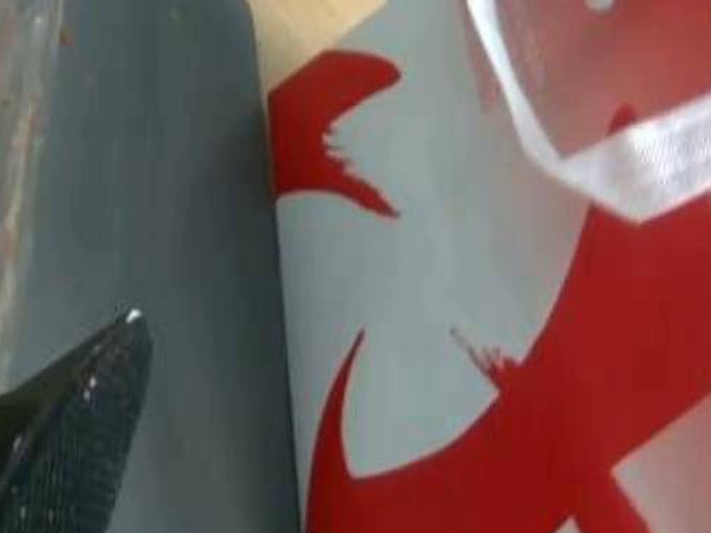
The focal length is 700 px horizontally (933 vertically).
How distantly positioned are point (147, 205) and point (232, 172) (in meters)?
0.080

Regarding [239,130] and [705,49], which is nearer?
[705,49]

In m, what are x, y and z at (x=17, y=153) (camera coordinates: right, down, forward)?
(-0.126, -0.032, 0.264)

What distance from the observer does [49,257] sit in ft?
0.860

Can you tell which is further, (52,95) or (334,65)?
(334,65)

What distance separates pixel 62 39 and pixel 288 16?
0.265 metres

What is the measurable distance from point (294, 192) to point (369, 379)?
11.3 centimetres

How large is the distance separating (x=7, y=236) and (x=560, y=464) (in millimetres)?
210

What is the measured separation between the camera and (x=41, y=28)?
297 millimetres

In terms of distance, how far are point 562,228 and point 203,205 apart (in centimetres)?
17.9

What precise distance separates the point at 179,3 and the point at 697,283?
299 mm

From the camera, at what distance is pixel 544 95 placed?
30.9cm

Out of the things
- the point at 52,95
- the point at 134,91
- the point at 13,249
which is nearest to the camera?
the point at 13,249

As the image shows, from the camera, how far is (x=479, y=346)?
29.5cm

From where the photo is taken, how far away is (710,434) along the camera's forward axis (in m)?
0.237

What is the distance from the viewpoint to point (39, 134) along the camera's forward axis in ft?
0.910

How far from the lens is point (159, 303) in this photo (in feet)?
1.003

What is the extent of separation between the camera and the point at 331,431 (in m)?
0.332

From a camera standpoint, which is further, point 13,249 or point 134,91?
point 134,91

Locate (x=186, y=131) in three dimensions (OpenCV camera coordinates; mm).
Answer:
(-88, -53, 368)

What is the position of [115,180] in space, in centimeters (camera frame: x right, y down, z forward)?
(-10.4, -2.8, 30.8)

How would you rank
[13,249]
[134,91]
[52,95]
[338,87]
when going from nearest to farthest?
[13,249] < [52,95] < [134,91] < [338,87]

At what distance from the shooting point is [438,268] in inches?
12.49
